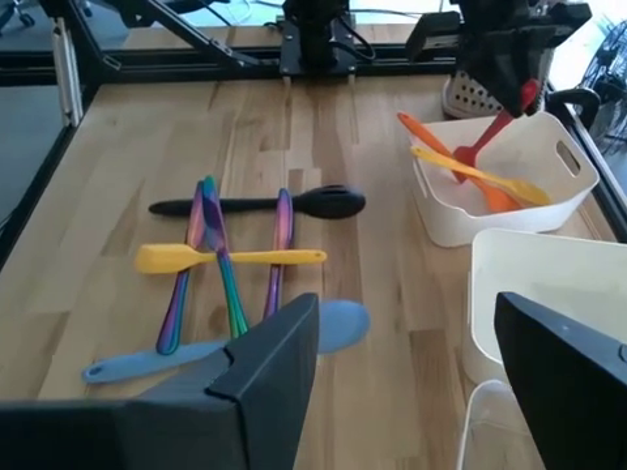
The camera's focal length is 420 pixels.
From the tips of the fingers, how far forward along the approach axis is the yellow spoon at pixel [163, 259] (cm)?
31.9cm.
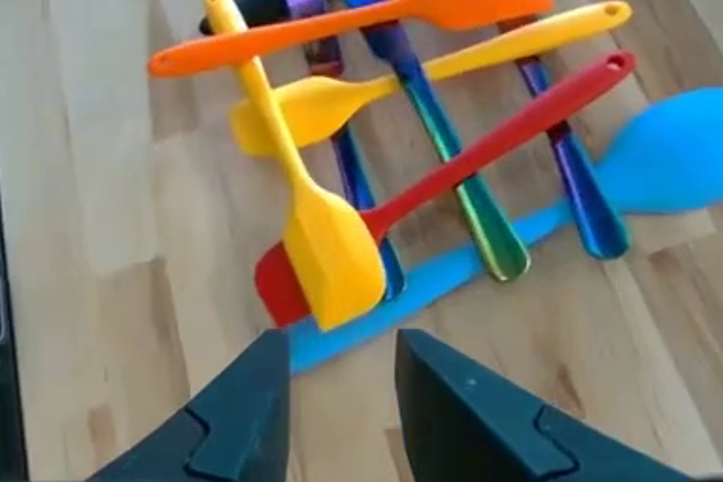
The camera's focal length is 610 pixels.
From the tips of the fingers, how far forward along the approach axis is the slim iridescent blue-purple utensil at pixel [603, 227] (cm)?
16.8cm.
